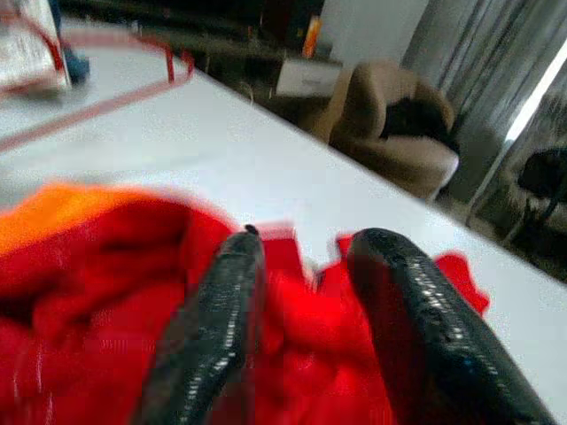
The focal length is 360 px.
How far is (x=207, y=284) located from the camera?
2.67 inches

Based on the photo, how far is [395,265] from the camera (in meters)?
0.074

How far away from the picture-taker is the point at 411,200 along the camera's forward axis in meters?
0.600

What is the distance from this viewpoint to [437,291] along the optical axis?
6.5 cm

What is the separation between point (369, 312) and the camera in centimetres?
8.6

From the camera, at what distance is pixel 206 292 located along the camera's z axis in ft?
0.216

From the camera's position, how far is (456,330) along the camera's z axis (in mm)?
59
